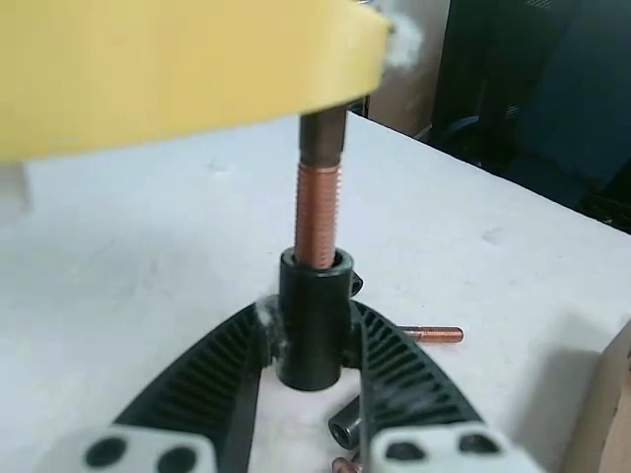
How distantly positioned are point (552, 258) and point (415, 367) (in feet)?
1.001

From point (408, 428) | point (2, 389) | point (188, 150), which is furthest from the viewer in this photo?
point (188, 150)

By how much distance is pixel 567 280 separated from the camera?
339mm

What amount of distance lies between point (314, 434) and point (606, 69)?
1.269ft

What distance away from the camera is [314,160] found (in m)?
0.095

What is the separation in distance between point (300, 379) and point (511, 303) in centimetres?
24.0

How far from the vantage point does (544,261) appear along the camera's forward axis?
1.157ft

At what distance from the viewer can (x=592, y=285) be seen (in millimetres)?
337

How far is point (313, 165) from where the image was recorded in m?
0.095

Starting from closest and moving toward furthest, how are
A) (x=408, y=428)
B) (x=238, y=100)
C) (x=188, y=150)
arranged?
(x=238, y=100)
(x=408, y=428)
(x=188, y=150)

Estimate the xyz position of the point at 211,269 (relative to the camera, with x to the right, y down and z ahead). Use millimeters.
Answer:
(-80, 23, 314)

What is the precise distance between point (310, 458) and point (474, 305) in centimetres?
15.5

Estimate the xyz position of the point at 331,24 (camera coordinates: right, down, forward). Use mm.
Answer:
(1, -32, 67)

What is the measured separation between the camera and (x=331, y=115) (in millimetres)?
93

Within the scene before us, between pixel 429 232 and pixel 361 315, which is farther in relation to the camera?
pixel 429 232

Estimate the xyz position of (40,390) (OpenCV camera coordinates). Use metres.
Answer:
(-0.151, 0.082, 0.236)

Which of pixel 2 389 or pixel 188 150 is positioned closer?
pixel 2 389

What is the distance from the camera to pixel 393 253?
0.344 meters

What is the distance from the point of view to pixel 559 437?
24.0cm

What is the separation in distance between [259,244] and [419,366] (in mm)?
251

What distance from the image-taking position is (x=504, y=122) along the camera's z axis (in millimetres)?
498

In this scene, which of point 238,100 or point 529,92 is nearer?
point 238,100

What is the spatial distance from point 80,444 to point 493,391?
0.781ft
